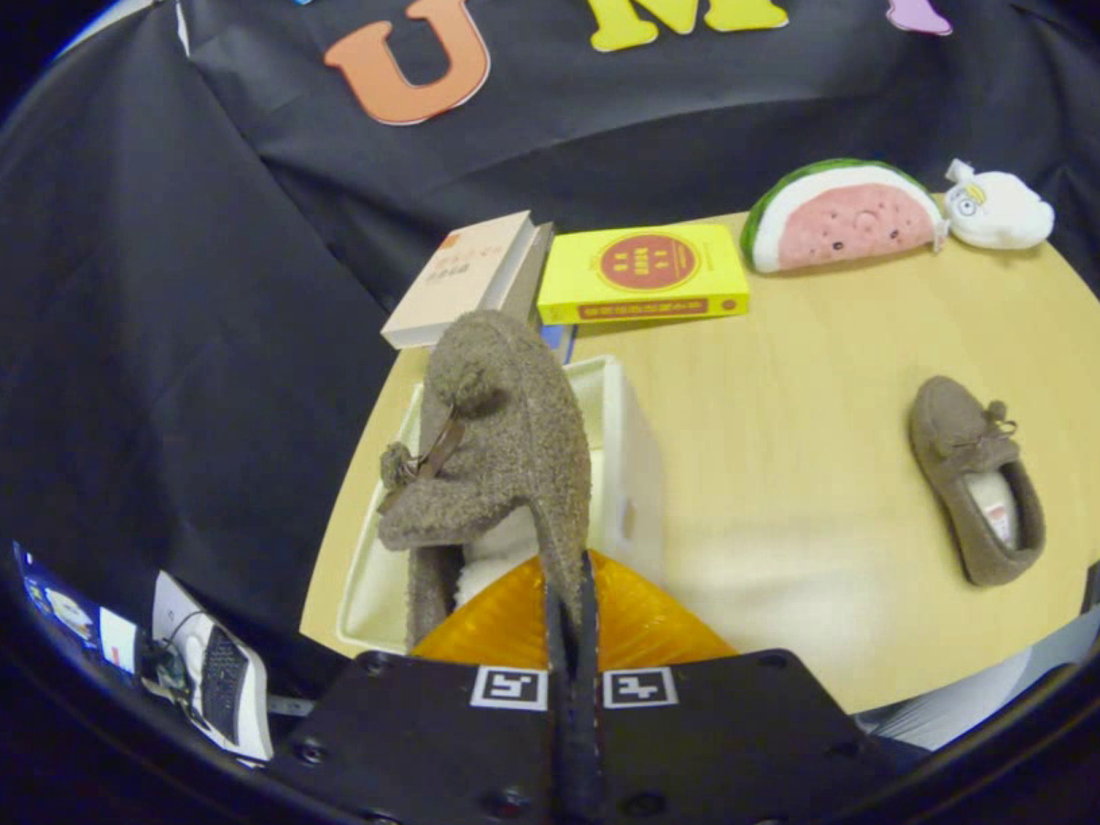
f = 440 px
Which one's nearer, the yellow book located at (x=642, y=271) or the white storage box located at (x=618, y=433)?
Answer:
the white storage box
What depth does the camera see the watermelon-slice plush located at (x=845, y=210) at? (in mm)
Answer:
approx. 449 millimeters
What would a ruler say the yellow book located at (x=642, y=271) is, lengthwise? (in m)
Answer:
approx. 0.264 meters
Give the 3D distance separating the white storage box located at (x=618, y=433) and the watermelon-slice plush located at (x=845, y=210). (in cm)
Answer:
approx. 45.1 centimeters
